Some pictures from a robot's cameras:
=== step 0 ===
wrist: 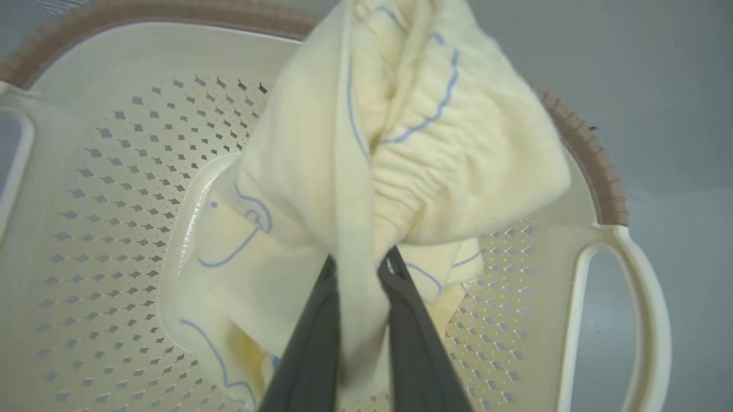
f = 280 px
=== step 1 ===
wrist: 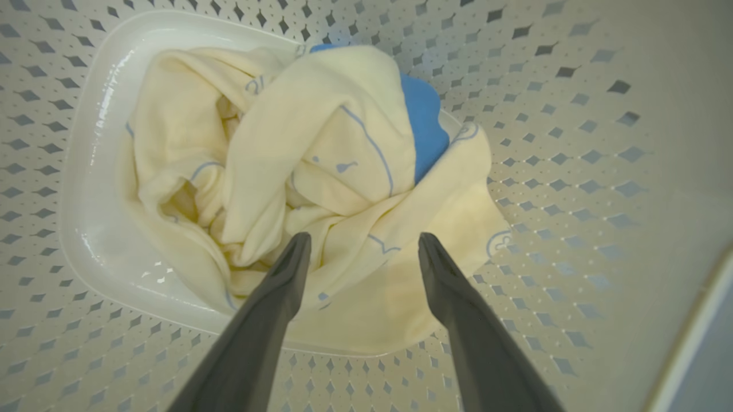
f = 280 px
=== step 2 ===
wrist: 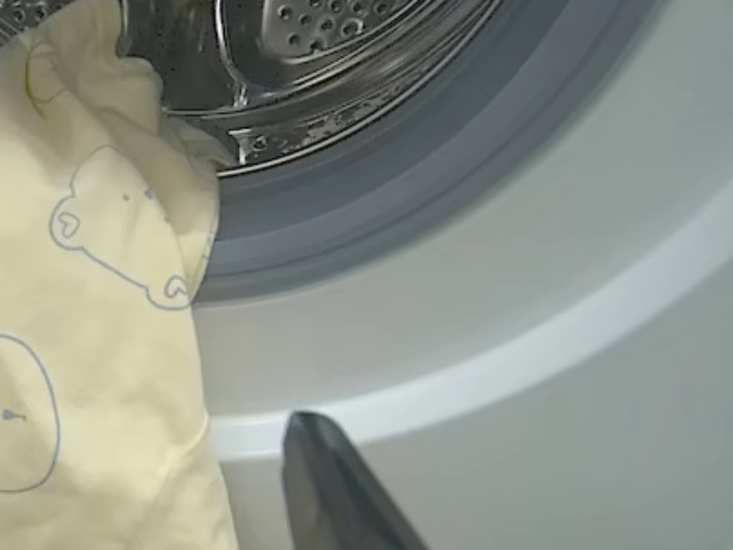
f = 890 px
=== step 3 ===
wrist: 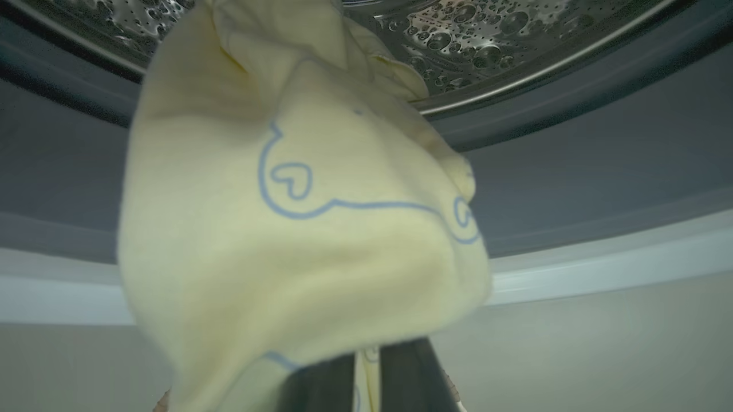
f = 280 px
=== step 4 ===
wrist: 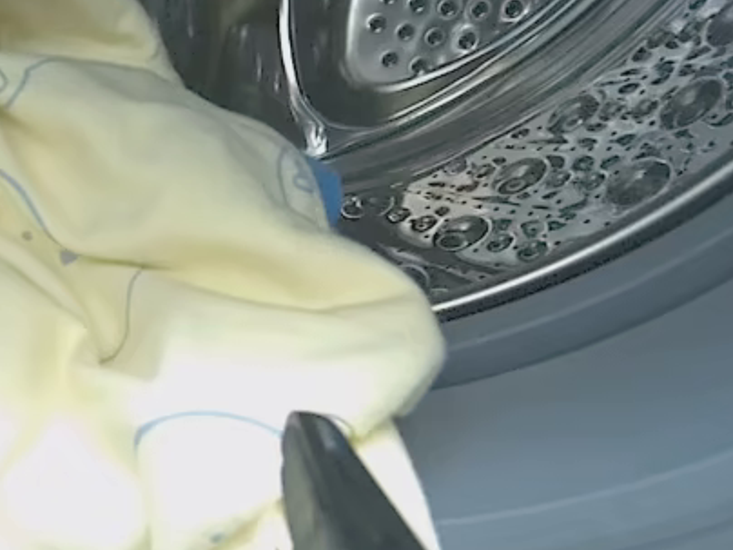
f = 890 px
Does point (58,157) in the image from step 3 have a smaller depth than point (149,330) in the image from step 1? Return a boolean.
true
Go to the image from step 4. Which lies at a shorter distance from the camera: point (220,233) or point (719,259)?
point (220,233)
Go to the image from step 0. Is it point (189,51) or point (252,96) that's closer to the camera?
point (189,51)
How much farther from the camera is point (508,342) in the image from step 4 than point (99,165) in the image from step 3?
8 centimetres
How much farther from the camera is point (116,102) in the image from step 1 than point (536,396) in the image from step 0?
4 centimetres
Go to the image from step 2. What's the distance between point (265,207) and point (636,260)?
approx. 14 centimetres
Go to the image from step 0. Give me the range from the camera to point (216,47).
approx. 15 centimetres
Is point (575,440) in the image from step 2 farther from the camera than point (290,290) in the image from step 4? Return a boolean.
true
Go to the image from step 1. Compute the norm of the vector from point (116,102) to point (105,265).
approx. 10 centimetres
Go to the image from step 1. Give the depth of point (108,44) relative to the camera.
approx. 15 centimetres
